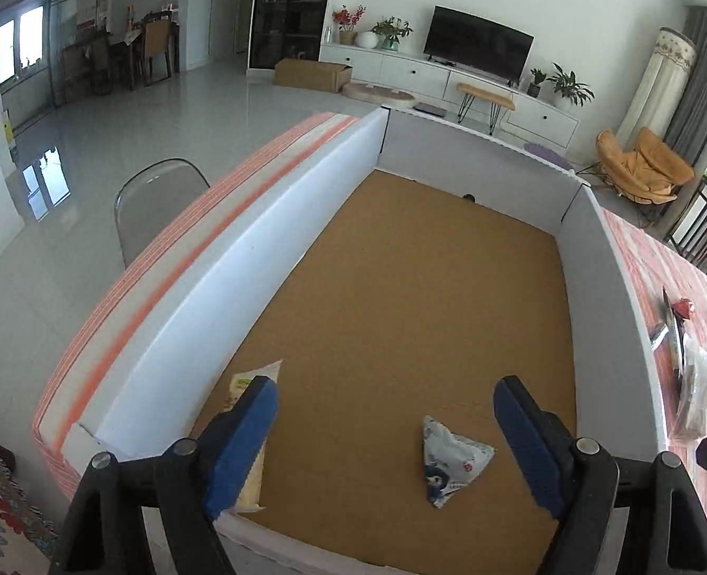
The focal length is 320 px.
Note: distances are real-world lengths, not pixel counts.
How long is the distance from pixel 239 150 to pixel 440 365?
69.94 inches

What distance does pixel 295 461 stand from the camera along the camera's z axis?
0.176 meters

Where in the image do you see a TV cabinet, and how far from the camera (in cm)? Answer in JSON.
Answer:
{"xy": [485, 74], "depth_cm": 214.2}

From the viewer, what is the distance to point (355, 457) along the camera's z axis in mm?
182

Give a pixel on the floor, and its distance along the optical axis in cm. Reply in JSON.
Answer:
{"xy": [266, 111], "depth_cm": 205.1}

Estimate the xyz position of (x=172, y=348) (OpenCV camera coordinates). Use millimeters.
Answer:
(-95, 31, 148)

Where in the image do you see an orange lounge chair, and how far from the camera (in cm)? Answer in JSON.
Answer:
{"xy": [642, 163], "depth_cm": 149.0}

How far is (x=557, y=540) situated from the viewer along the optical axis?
0.037 meters

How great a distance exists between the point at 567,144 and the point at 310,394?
9.764ft

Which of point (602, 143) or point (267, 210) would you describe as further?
point (602, 143)

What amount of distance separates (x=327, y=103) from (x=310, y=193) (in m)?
2.399

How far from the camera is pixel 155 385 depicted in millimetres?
138

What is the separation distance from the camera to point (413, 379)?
22.5cm

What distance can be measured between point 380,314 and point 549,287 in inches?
8.00

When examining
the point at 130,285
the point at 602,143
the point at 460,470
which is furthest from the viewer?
the point at 602,143

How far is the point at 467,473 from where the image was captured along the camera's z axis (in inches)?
6.80

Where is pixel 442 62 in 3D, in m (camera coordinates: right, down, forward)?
(0.705, -1.921, 2.199)

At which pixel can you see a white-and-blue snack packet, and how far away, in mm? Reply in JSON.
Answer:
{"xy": [451, 460], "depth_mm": 178}

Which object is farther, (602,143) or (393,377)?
(602,143)

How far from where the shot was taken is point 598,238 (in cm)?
26.9

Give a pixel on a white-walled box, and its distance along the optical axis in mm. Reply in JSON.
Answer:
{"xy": [254, 269], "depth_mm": 214}

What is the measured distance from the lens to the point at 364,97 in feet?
7.352

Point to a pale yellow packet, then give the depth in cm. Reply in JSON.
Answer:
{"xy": [253, 486], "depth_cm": 15.6}
